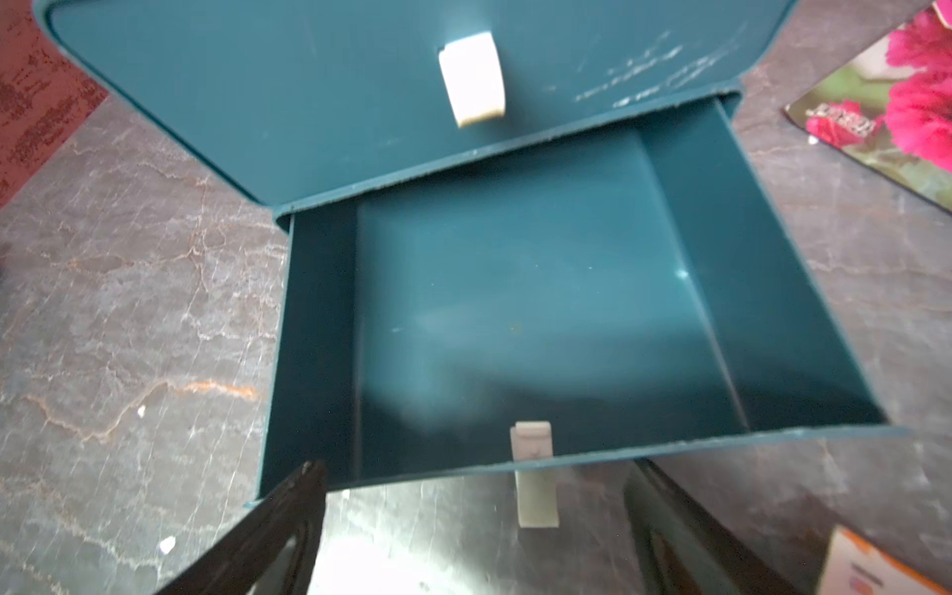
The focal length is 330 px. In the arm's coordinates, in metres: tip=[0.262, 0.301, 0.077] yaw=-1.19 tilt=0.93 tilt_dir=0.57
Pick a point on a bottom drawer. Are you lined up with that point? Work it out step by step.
Bottom drawer: at (576, 281)
Where the gripper would land, going straight down: (506, 476)
Offset right in the image ≈ 0.041 m
Offset up in the image ≈ 0.084 m
Image right, in the arm's axes = (cos(yaw), sin(yaw)) = (cos(-1.19), sin(-1.19)) = (0.372, -0.928)
Image up, in the arm's axes = (-sin(yaw), cos(yaw)) = (0.928, 0.372)
Move = offset right * image right + offset up * image up = 0.041 * (0.372, -0.928) + 0.084 * (0.928, 0.372) = (0.093, -0.007) m
Target = tip + move = (0.262, 0.301) + (0.093, -0.007) = (0.355, 0.294) m
Distance to move = sqrt(0.093^2 + (-0.007)^2) = 0.093 m
Lined up (within 0.02 m)? 0.093 >= 0.02, so no
